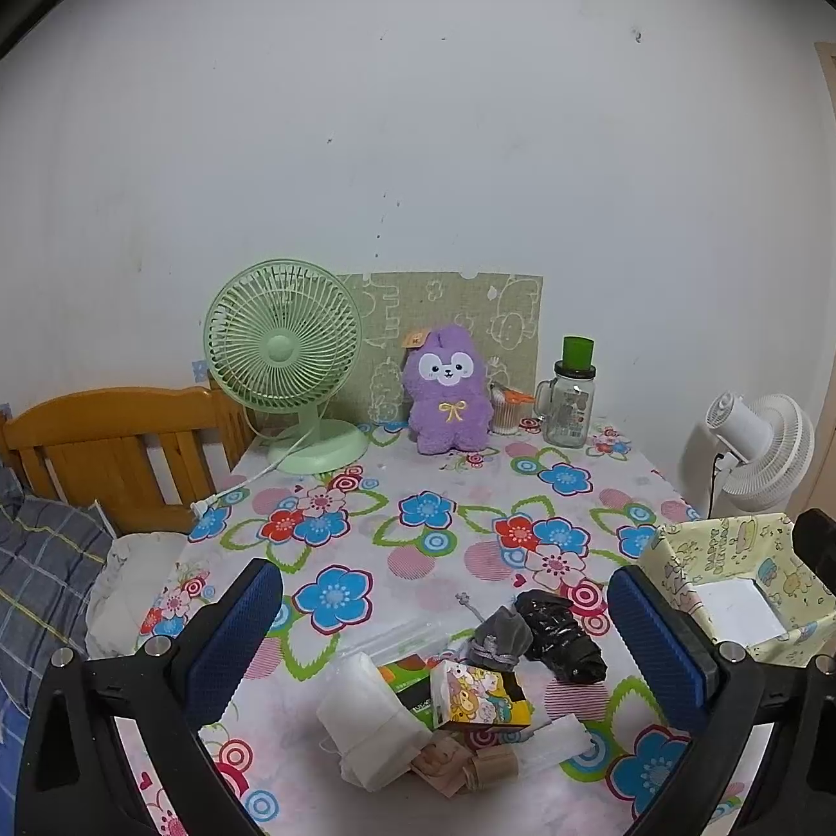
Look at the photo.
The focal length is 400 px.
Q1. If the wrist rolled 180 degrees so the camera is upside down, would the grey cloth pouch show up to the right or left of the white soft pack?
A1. left

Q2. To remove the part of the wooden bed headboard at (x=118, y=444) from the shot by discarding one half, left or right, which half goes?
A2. left

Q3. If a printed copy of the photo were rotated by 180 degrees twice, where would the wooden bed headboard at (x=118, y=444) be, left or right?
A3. left

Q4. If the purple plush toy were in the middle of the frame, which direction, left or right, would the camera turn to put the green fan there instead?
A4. left

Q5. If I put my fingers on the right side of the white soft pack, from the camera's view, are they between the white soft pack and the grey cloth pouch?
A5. yes

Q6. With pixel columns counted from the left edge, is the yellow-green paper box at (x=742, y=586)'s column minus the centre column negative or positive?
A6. positive

